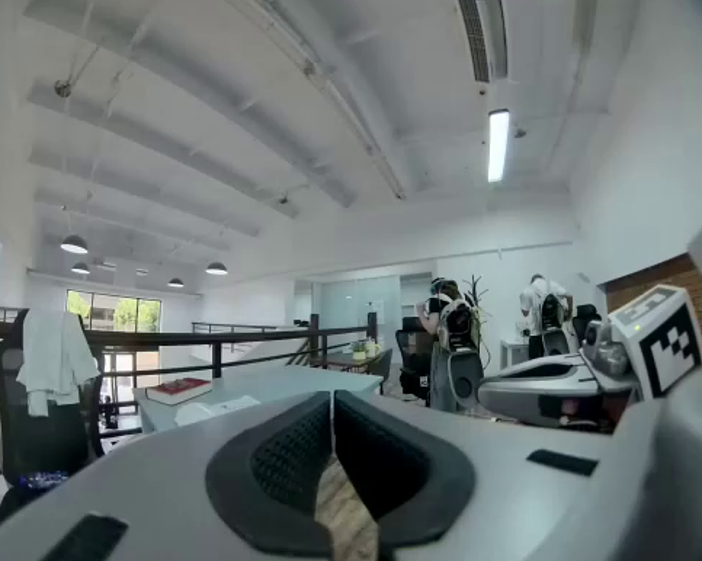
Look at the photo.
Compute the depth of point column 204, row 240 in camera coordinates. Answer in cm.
approx. 522.5 cm
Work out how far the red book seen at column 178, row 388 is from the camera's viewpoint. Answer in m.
approx. 0.727 m
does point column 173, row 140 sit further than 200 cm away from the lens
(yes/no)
yes
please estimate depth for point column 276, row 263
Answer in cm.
approx. 541.9 cm
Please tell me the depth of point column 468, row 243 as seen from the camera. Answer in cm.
approx. 362.0 cm
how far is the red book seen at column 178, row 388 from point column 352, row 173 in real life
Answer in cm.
approx. 399.7 cm
